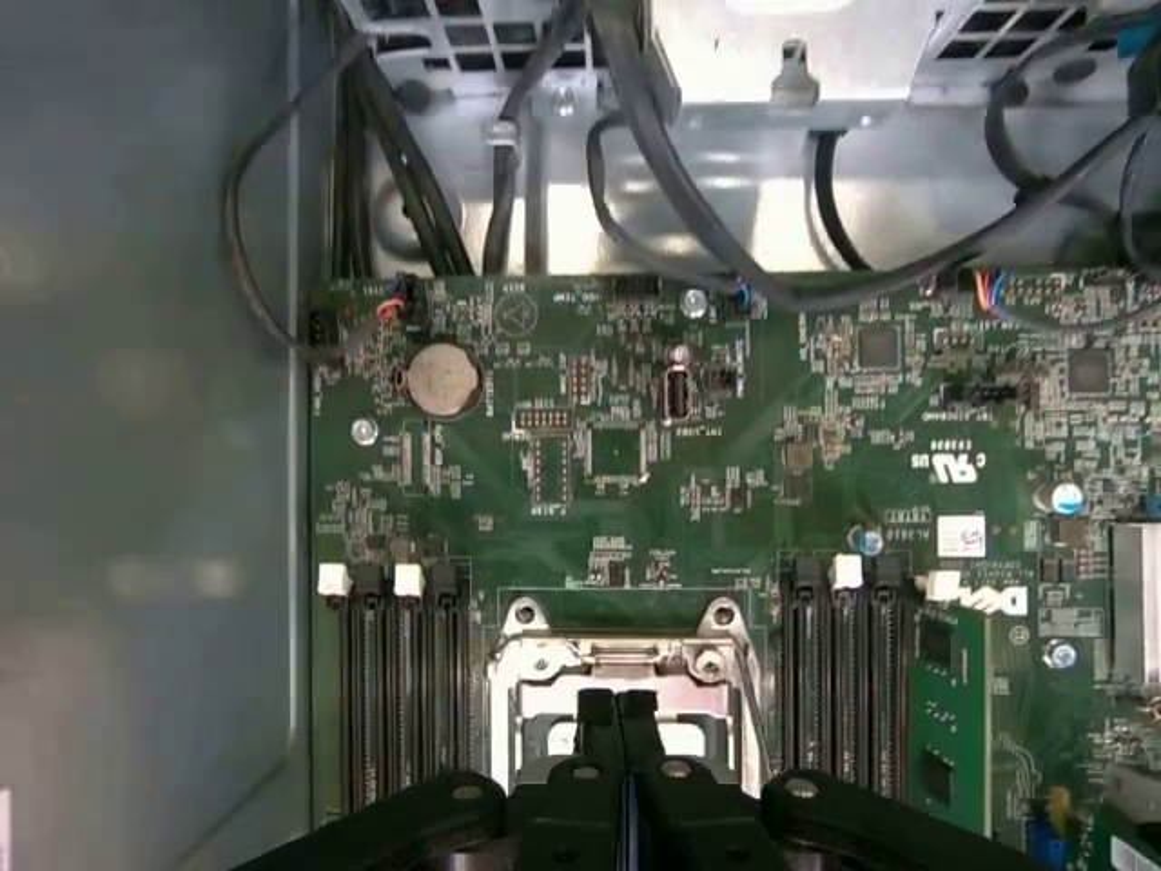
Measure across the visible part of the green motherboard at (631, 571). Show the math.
True span ≈ 21.8 cm
Opposite edges: (316, 571), (1112, 571)
Span in the image = 1112 - 316 = 796 px
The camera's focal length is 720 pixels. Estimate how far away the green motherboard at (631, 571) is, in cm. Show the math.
Depth = focal length × true span / span in the image = 720 × 21.8 / 796 = 19.7 cm
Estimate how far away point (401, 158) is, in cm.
21.5
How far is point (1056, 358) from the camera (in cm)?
19.9
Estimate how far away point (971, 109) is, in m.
0.22
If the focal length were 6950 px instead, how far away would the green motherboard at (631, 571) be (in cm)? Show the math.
Depth = focal length × true span / span in the image = 6950 × 21.8 / 796 = 190.3 cm
